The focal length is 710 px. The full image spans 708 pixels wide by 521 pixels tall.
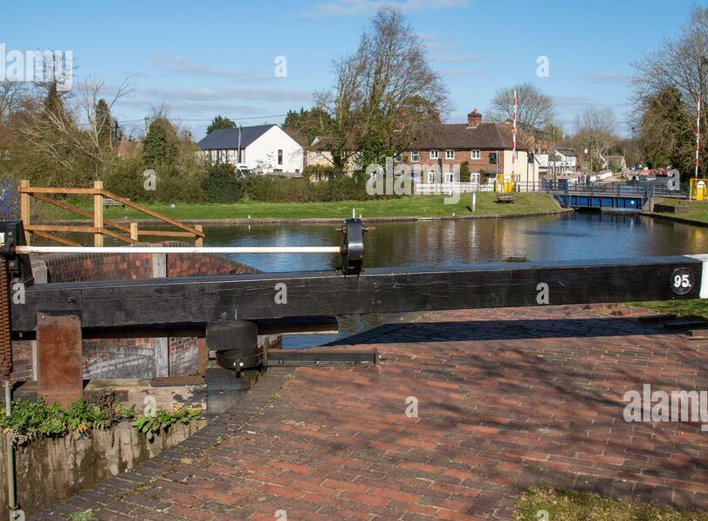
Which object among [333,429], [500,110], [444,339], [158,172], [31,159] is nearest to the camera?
[333,429]

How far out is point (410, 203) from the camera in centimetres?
4407

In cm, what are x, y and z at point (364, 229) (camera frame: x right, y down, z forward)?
(8, -22, 495)

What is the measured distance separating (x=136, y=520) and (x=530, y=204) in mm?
44863

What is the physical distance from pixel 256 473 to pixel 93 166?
36.9 meters

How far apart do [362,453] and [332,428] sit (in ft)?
1.46

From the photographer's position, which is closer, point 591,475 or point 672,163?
point 591,475

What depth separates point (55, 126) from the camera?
119 feet

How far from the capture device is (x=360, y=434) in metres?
4.78

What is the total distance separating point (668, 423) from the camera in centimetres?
504

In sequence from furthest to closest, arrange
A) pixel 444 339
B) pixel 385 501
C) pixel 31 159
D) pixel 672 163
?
pixel 672 163 → pixel 31 159 → pixel 444 339 → pixel 385 501

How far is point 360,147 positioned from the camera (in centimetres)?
4803

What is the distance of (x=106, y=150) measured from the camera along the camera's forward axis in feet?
131

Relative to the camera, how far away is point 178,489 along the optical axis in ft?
13.1

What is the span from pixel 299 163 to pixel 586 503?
70.0 m

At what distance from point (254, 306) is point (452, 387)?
1824 mm

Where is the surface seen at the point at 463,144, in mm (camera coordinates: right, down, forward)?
(10829, -11406, 68236)

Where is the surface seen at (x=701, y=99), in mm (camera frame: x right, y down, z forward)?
(23251, -10793, 45104)

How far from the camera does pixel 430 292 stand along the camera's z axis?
199 inches

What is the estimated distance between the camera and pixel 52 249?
4.88m

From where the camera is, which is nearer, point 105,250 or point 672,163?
point 105,250

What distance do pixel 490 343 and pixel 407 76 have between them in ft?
142

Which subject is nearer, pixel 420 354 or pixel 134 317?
pixel 134 317
